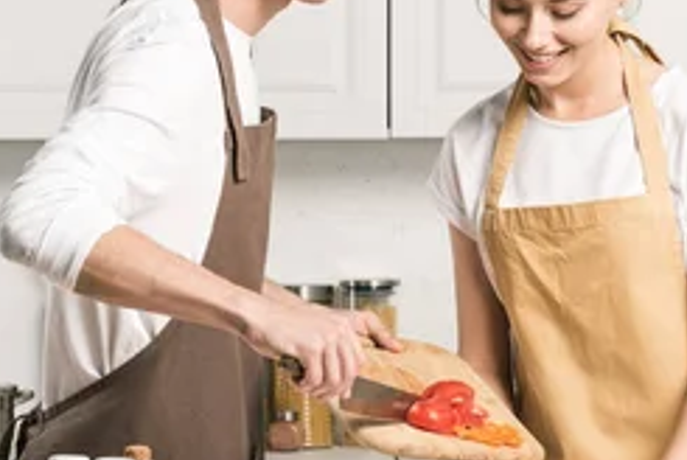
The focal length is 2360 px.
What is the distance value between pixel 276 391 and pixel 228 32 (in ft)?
5.40

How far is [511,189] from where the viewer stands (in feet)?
10.2

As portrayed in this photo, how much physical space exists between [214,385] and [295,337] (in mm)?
504

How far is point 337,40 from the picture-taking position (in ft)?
14.4

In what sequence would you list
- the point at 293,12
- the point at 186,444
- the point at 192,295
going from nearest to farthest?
the point at 192,295 < the point at 186,444 < the point at 293,12

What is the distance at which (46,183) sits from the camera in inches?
102

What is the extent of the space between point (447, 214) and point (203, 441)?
47 centimetres

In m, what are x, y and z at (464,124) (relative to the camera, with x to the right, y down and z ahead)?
(0.16, -0.14, 3.17)

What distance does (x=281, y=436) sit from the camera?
4.44 meters

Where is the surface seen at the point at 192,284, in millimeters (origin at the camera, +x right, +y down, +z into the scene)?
(-164, 59, 2559)

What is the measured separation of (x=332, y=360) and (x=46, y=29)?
1994 millimetres

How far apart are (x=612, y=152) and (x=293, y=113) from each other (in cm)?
144

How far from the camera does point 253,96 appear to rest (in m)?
3.06

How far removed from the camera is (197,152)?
288 centimetres

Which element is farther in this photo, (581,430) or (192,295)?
(581,430)

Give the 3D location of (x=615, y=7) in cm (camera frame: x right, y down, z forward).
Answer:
(34, -28, 293)

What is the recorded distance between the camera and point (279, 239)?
481cm

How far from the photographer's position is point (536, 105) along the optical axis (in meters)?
3.11

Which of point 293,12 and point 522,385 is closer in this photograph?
point 522,385

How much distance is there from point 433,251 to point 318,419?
513 mm

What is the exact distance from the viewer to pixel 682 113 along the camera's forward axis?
9.91 feet

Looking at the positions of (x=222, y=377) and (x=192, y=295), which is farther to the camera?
(x=222, y=377)

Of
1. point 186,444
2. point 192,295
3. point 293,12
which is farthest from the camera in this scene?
point 293,12
